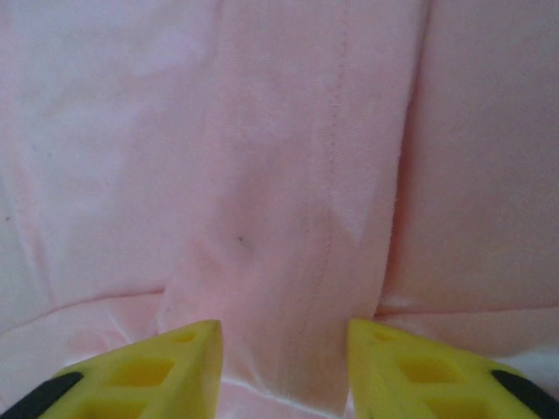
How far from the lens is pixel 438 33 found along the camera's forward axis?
7.5 centimetres

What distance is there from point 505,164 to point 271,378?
89 millimetres

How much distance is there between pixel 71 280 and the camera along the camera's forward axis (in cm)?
21.2

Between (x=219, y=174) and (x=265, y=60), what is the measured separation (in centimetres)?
3.8

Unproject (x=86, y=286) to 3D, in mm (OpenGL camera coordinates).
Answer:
(-117, -48, -203)

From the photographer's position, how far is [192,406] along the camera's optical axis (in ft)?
0.218

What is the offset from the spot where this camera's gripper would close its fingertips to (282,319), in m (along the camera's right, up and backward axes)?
(-0.001, 0.001, -0.012)

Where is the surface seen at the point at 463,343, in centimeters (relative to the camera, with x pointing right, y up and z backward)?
(4.8, -3.7, -9.1)

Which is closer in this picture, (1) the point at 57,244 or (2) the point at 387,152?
(2) the point at 387,152

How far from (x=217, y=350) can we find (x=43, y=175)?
171 millimetres

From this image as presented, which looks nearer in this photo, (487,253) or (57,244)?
(487,253)

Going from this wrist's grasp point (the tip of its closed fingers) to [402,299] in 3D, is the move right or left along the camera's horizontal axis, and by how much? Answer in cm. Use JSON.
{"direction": "right", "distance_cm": 3.4}

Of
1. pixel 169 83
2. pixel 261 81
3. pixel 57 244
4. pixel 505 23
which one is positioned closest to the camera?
pixel 505 23

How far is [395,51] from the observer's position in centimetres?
8.0

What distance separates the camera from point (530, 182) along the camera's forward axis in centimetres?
7.4

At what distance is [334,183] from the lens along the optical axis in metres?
0.091

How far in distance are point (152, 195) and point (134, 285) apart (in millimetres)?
56

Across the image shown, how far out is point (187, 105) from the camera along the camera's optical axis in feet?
0.397

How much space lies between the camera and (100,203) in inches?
6.66

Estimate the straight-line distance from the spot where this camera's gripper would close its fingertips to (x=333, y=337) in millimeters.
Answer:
16

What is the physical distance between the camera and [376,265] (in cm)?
9.2

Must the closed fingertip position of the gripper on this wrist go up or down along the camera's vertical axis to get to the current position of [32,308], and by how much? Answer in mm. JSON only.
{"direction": "down", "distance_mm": 44}

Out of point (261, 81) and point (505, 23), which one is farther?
point (261, 81)

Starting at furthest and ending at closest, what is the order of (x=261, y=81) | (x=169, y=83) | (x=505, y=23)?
1. (x=169, y=83)
2. (x=261, y=81)
3. (x=505, y=23)

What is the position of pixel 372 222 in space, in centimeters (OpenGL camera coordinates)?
(2.4, -0.4, -9.0)

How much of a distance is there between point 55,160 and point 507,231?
205 mm

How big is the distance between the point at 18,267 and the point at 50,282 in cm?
4.8
